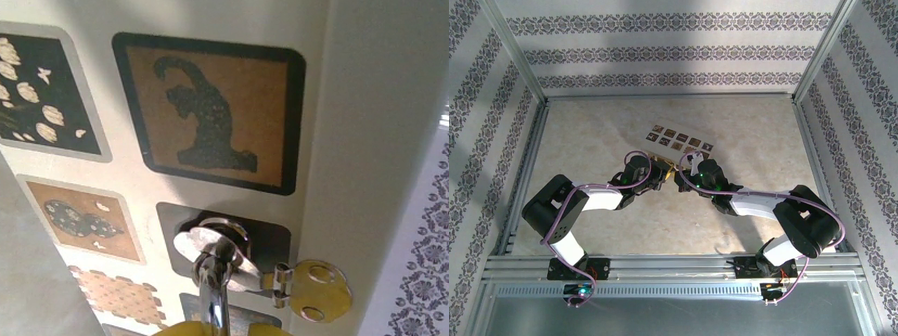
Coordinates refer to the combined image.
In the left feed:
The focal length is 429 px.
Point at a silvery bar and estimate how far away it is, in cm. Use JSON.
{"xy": [214, 302], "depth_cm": 8.1}
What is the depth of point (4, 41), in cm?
6.9
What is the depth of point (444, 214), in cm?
67.8
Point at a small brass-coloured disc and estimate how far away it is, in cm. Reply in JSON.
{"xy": [319, 289], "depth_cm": 8.6}
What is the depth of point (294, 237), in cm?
7.8
